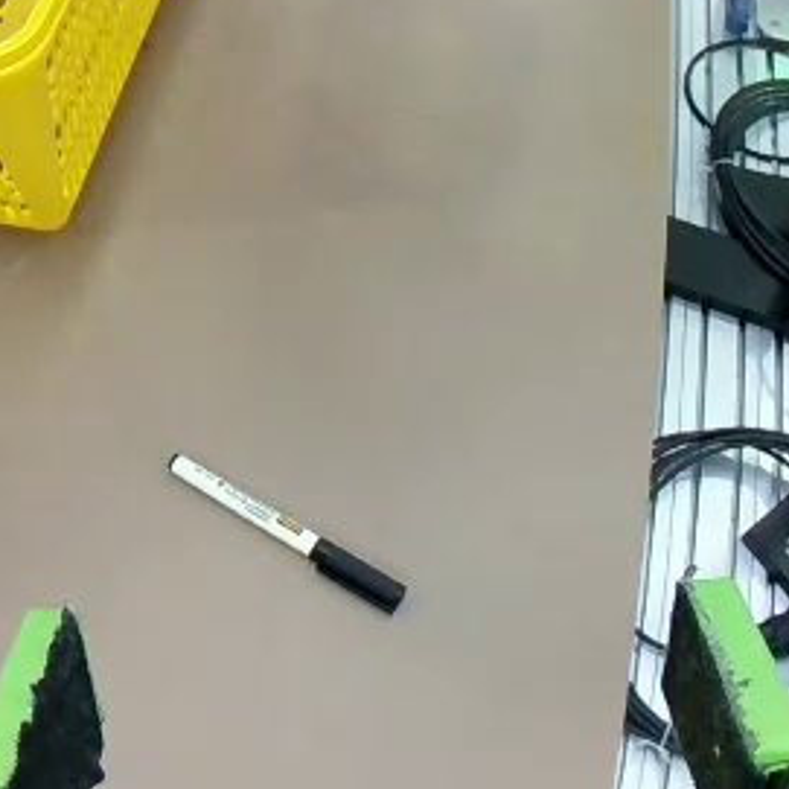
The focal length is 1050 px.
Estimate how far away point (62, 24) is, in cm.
47.4
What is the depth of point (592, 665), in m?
0.485
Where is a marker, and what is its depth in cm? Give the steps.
Pixel: (336, 563)
Endpoints: (170, 461), (398, 601)
Span in pixels = √((398 - 170)² + (601 - 461)²) = 268 px
True span ≈ 13.7 cm
Distance from the camera = focal length · true span / span in pixels = 1050 · 13.7 / 268 = 53.7 cm
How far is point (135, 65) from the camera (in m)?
0.680
